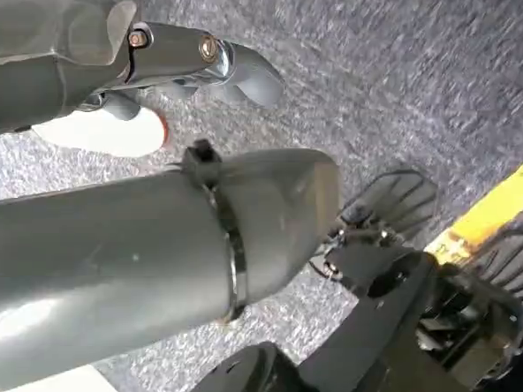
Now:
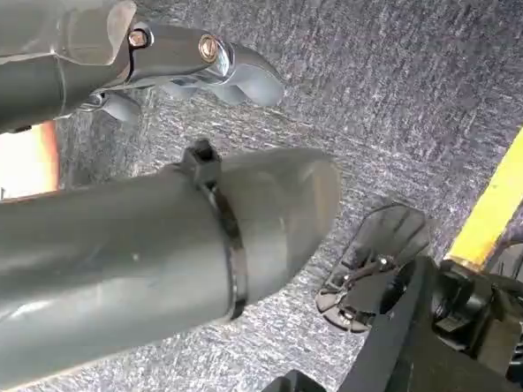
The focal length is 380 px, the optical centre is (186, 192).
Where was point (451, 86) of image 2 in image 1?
[518, 57]
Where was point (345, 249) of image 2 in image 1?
[348, 204]
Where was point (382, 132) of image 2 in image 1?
[422, 93]
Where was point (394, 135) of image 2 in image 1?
[434, 99]
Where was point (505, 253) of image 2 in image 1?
[504, 242]
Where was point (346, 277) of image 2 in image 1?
[341, 232]
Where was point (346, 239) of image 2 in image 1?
[351, 195]
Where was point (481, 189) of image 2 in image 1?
[506, 174]
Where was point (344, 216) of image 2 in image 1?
[355, 172]
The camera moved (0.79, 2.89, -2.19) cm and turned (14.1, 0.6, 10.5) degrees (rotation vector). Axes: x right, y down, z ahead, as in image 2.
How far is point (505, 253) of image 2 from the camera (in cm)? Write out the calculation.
Match in image 1: (504, 242)
Lens distortion: too large to triangulate
Depth by eye: about 54.4 cm
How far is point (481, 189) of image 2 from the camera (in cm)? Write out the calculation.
Match in image 1: (506, 174)
Lens distortion: small
Corrected for the turn = (506, 174) rotated by (-14.1, -0.6, -10.5) degrees = (499, 210)
Shift in y = 210 - 189 = 21 px
Pixels from centre = 210 - 192 = 18 px
Depth = (focal length * move down - pixels from centre * move ahead) / shift = (380 * 2.89 - 18 * (-2.19)) / 21 = (1098.2 - (-39.42)) / 21 = 1137.62 / 21 = 54.2 cm
